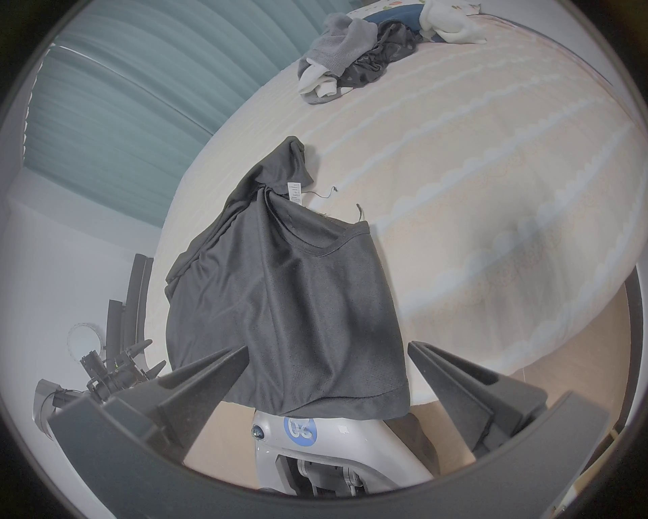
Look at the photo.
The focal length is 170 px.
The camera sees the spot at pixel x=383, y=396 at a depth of 11.0 centimeters.
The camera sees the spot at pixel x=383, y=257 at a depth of 15.0 centimeters.
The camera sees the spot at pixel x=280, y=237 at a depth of 21.1 centimeters.
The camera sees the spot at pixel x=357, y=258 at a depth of 15.4 centimeters.
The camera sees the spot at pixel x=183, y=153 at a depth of 124.1 centimeters.
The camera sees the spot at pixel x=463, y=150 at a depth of 13.0 centimeters.
